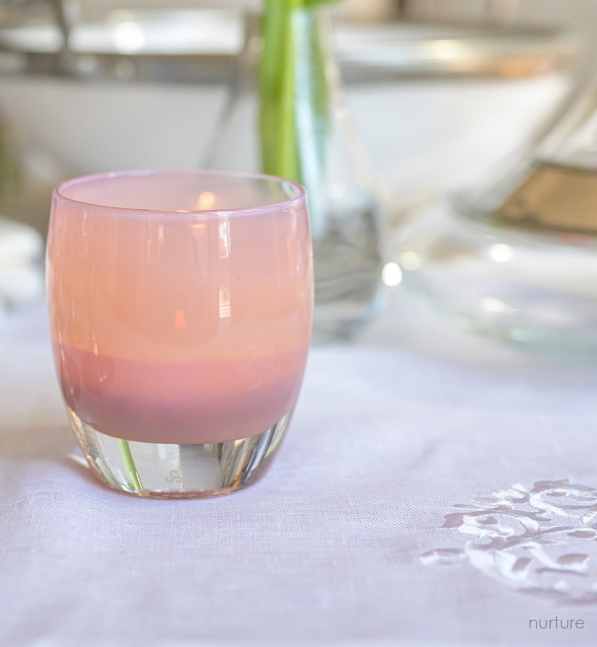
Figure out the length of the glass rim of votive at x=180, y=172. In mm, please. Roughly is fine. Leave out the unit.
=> 72
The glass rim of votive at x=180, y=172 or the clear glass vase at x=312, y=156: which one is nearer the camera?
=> glass rim of votive
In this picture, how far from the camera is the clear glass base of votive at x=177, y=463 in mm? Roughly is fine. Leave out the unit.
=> 329
